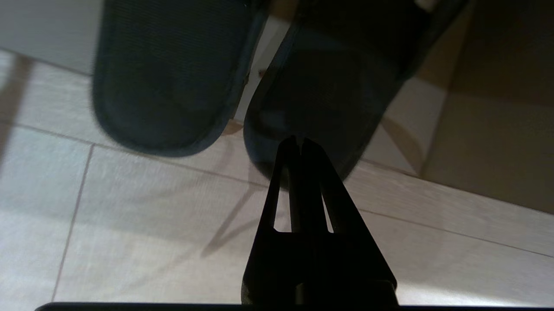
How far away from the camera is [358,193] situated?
0.289 metres

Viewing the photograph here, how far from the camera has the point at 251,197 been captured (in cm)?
26.3

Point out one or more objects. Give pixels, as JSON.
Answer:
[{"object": "slippers", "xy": [320, 91]}]

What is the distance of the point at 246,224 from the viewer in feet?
0.872

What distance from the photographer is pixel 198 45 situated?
6.32 inches
